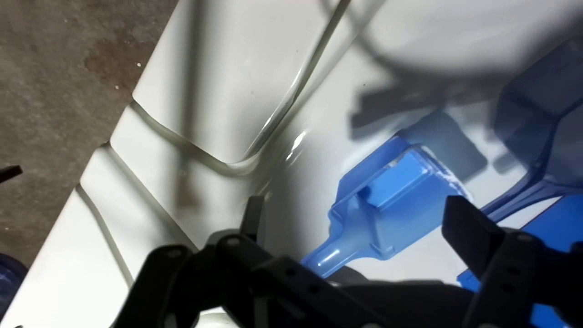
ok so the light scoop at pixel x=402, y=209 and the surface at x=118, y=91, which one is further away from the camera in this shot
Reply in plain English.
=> The more distant is the surface at x=118, y=91.
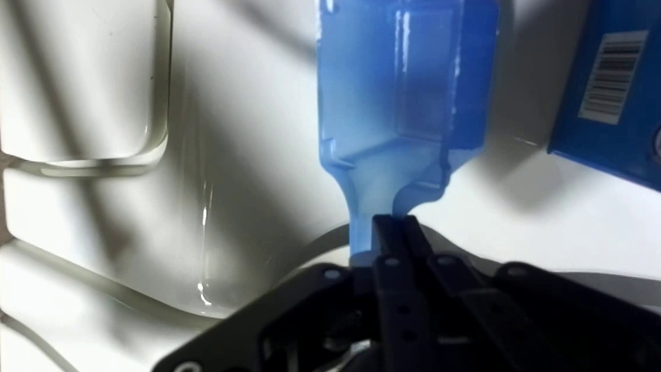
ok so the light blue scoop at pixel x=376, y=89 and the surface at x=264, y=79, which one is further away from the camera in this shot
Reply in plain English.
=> The more distant is the surface at x=264, y=79.
